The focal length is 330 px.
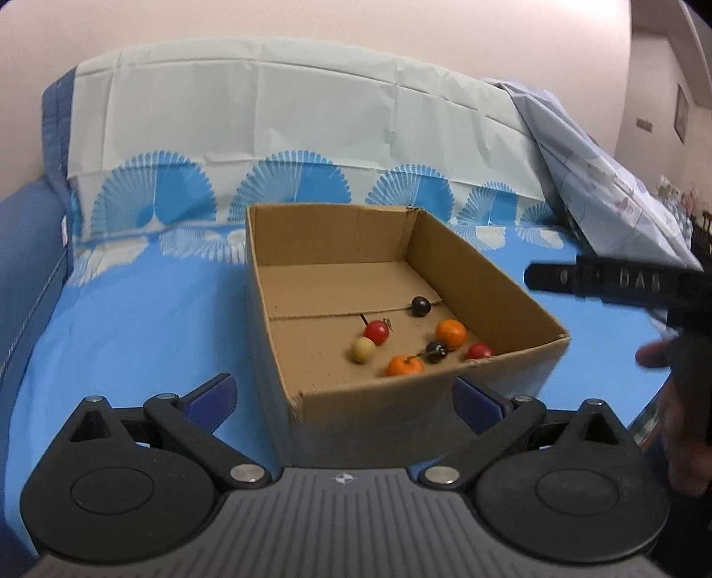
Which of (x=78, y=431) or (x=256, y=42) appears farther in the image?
(x=256, y=42)

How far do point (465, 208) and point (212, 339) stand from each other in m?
0.760

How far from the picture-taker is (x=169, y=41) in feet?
1.471

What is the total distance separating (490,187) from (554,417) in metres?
0.956

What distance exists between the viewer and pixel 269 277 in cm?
49.1

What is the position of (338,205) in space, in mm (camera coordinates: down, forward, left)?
(-141, 491, 13)

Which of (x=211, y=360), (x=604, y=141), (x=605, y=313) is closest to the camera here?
(x=211, y=360)

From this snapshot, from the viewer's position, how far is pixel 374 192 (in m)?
0.758

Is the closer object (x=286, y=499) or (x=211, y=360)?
(x=286, y=499)

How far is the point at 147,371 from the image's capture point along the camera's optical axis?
0.337 meters

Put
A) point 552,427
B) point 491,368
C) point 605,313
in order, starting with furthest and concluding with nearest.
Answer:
point 605,313
point 491,368
point 552,427

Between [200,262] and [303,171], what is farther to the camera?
[303,171]

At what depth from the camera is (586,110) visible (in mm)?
1125

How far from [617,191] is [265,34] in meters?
1.086

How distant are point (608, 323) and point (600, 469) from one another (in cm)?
71.1

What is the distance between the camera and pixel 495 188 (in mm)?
891

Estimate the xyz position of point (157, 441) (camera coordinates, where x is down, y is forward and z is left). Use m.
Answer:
(0.043, 0.081, 0.057)

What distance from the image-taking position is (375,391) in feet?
0.670

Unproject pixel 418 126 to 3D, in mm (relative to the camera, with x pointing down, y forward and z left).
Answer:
(-429, 732, -178)

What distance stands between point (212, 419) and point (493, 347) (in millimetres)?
374

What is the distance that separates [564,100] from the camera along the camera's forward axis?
1042mm

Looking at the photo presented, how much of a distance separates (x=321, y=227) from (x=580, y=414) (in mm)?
466

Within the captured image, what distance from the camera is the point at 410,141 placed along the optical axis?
0.741 metres
